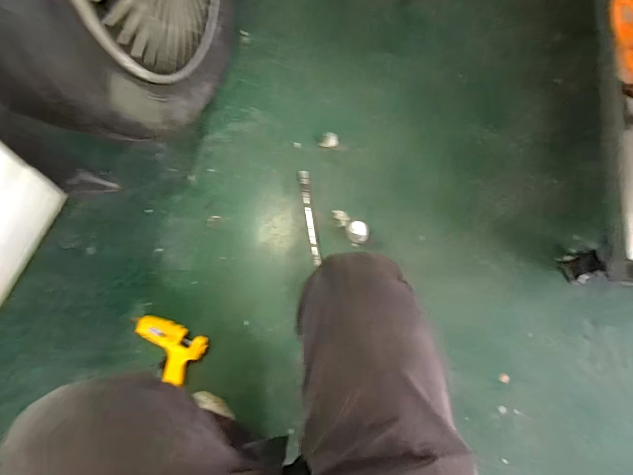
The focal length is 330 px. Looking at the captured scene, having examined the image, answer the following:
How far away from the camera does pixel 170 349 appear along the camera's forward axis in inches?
28.90

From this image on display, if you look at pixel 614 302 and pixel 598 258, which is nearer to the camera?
pixel 598 258

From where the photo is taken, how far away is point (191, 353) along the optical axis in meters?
0.741

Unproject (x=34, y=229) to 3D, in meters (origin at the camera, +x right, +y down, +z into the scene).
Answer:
(-0.417, -0.011, 0.489)

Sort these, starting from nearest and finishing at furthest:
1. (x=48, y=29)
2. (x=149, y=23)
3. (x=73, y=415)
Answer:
(x=73, y=415) → (x=48, y=29) → (x=149, y=23)

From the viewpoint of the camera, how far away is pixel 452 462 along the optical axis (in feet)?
1.251

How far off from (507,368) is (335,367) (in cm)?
46.1

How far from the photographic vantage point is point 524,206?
71.5 centimetres

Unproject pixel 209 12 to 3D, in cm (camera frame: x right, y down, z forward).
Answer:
(-23.5, -49.7, 73.1)

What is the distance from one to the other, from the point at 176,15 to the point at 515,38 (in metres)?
0.740

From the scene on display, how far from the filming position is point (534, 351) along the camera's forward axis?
27.41 inches

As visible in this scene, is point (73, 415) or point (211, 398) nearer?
point (73, 415)

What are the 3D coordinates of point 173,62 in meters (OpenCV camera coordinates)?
(-0.276, -0.339, 0.642)

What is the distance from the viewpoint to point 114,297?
815 millimetres

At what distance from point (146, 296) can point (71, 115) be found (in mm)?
452

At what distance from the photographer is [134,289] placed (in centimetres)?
81.9

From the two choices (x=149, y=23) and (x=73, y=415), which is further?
(x=149, y=23)

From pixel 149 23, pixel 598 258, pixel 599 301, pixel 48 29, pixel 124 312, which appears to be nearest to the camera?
pixel 48 29

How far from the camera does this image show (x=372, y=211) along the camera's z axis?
0.770 meters

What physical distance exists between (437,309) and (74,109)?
761mm

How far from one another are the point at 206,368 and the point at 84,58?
63.5 cm

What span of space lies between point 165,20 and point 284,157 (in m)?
0.355

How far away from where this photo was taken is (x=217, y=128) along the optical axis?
2.732 ft
